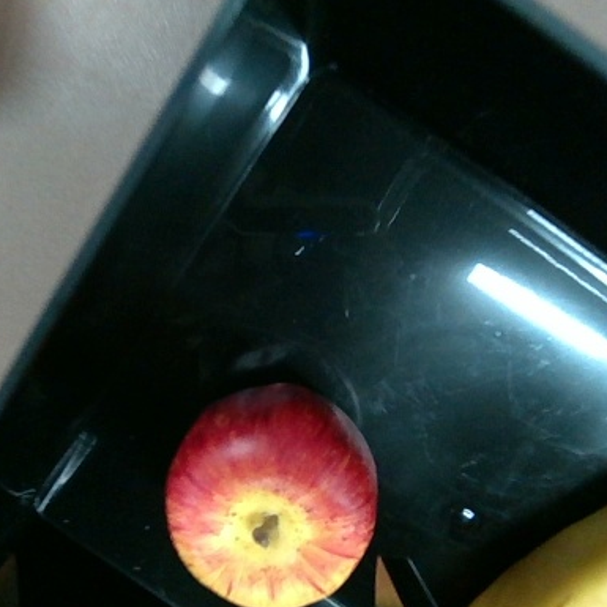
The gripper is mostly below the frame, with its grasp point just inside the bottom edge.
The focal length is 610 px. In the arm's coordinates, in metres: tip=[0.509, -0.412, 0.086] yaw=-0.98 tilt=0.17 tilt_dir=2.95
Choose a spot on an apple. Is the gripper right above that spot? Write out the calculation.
Apple: pixel (270, 497)
Spot straight below the gripper: (210, 545)
Gap right in the image: about 0.019 m
Gap up in the image: about 0.017 m
Image right, in the arm's axes = (cos(yaw), sin(yaw)) = (cos(-0.98), sin(-0.98)) = (0.557, -0.830)
Image up, in the arm's axes = (-sin(yaw), cos(yaw)) = (0.830, 0.557)
Move = gap right * image right + gap up * image up = 0.019 * (0.557, -0.830) + 0.017 * (0.830, 0.557) = (0.025, -0.006) m
Goal = tip + move = (0.509, -0.412) + (0.025, -0.006) = (0.534, -0.418) m
Distance to move = sqrt(0.025^2 + (-0.006)^2) = 0.026 m
Lined up (within 0.02 m)? 0.026 >= 0.02, so no
